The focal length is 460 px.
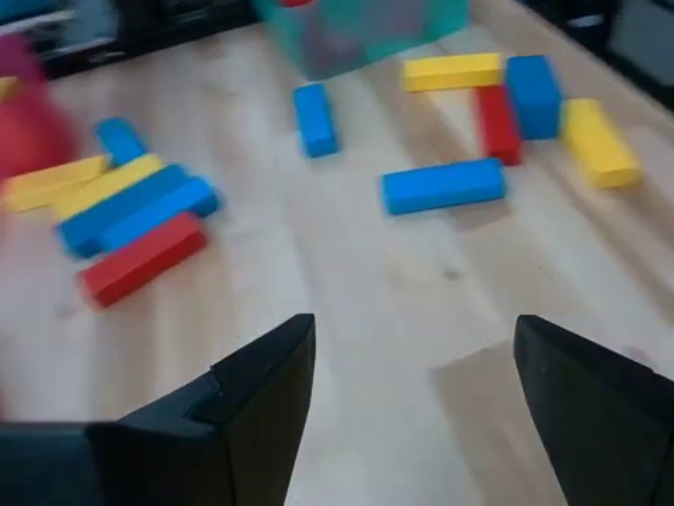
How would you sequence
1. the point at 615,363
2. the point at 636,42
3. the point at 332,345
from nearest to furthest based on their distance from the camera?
the point at 615,363 → the point at 332,345 → the point at 636,42

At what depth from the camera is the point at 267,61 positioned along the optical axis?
0.44 meters

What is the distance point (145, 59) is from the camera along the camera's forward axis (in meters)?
0.49

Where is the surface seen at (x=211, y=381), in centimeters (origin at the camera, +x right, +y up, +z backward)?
(-1.9, -2.0, -7.1)

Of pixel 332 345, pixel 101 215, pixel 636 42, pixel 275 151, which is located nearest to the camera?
pixel 332 345

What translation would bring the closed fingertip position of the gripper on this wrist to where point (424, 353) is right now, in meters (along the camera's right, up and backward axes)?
(0.024, -0.030, -0.117)

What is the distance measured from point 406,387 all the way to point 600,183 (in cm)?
17.3

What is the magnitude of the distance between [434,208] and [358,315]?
0.286 ft

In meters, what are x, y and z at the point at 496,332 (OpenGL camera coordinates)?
(0.081, -0.040, -0.224)

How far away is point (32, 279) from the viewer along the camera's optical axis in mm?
313

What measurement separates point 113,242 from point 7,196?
0.12 m

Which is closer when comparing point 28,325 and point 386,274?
point 386,274

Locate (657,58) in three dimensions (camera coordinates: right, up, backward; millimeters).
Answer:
(1215, 738, -1611)

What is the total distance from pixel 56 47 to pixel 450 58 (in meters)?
0.42

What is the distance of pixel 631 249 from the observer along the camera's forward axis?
23.6 cm

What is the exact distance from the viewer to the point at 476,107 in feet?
1.04

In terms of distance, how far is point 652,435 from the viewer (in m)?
0.06

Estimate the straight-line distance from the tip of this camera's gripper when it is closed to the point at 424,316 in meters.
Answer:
0.13

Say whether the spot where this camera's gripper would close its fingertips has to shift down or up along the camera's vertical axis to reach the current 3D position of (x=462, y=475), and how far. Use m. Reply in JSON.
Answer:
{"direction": "down", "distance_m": 0.074}

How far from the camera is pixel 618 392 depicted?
65 millimetres

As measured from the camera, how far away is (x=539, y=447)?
7.34 inches

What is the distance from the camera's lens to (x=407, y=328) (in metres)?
0.23

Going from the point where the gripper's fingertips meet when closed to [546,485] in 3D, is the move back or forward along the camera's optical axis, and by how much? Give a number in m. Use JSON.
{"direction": "forward", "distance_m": 0.069}

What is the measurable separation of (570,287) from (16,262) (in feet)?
1.16

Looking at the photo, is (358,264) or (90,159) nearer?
(358,264)

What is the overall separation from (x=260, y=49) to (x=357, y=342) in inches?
13.55

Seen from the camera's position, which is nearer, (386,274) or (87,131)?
(386,274)
